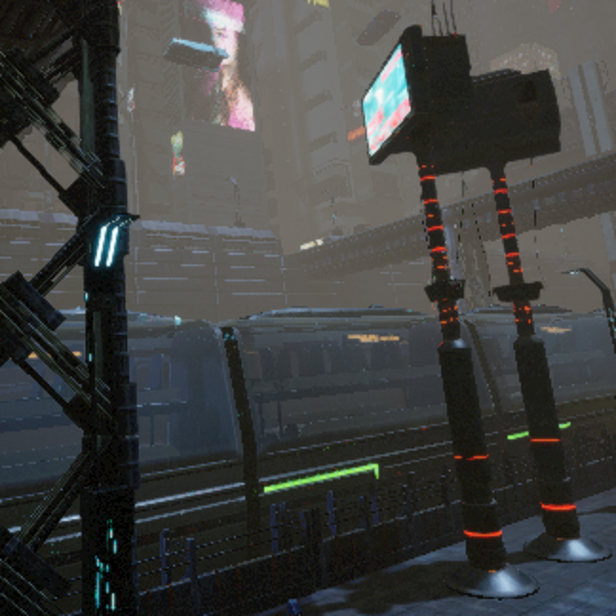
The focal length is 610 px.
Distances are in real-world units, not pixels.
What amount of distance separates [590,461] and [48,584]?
16.4 meters

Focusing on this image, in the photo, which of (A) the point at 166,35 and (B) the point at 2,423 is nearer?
(B) the point at 2,423

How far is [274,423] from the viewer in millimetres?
15809

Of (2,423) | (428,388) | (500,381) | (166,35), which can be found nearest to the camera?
(2,423)

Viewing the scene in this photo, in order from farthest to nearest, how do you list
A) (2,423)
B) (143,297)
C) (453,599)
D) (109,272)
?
(143,297) > (453,599) > (2,423) > (109,272)

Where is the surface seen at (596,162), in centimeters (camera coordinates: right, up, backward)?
(1339, 710, -3060)

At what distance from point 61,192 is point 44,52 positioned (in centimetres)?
194

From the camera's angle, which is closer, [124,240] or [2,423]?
[124,240]

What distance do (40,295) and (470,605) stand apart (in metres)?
7.97

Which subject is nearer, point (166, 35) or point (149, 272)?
point (149, 272)

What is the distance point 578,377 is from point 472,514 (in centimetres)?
1515

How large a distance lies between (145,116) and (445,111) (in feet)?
165

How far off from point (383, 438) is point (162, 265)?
26899 mm

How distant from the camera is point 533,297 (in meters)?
13.0

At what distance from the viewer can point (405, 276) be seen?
54.5m

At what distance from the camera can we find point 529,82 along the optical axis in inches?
509

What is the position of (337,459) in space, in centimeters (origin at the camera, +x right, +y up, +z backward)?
(53, -315, -1375)

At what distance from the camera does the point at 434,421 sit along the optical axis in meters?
17.4

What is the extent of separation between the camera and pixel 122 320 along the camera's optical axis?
774cm

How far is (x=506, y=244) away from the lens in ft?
43.7

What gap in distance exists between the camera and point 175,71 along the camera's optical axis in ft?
180

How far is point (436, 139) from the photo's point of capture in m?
13.5

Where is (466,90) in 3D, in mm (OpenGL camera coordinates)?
(2713, 3847, -10779)
